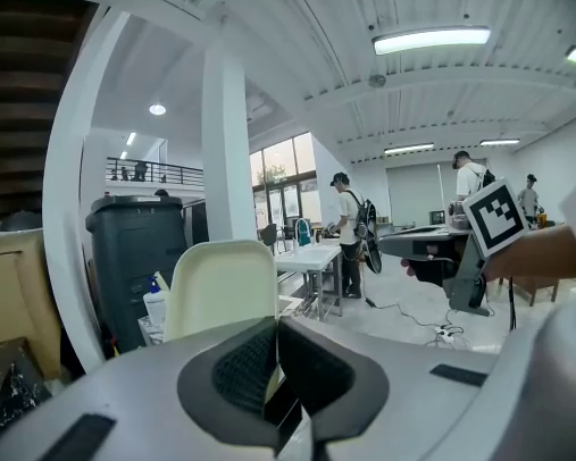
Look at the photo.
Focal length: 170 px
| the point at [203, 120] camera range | 38.9 in. |
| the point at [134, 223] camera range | 27.8 in. |
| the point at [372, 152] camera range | 168.5 in. |
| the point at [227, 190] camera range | 35.6 in. |
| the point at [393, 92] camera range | 77.5 in. |
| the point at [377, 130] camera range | 126.7 in. |
